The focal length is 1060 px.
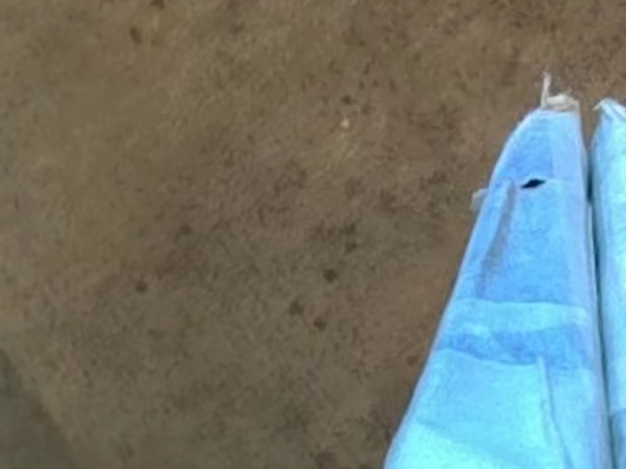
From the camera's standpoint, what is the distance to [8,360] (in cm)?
59.5

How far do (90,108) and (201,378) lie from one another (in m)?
0.15

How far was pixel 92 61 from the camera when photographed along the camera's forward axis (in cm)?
56.7

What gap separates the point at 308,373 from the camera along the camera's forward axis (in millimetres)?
568

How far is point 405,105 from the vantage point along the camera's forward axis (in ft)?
1.77

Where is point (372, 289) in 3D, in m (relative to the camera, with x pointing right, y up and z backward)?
(0.032, -0.028, -0.556)

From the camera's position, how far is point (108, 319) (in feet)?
1.91

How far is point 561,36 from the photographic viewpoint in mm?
523

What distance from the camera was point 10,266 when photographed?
58.9cm

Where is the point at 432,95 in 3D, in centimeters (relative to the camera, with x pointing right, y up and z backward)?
(6.2, 7.2, -53.8)

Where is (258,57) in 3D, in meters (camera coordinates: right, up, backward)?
(-0.026, 0.091, -0.551)

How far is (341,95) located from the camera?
1.791ft

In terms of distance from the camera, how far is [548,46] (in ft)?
1.72
